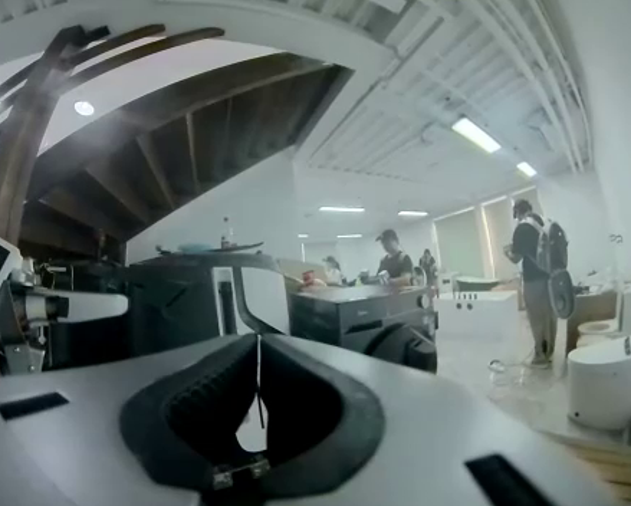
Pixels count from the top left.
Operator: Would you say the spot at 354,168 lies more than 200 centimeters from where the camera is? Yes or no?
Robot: yes
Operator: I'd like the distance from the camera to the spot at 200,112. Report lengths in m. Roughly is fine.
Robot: 0.99 meters
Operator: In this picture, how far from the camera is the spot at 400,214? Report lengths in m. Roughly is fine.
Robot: 5.54 meters
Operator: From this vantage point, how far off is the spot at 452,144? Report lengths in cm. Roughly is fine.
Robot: 296 centimeters
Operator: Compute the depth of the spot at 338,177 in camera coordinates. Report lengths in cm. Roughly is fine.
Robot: 369 centimeters
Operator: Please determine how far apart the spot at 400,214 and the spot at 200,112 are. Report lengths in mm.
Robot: 5378 millimeters
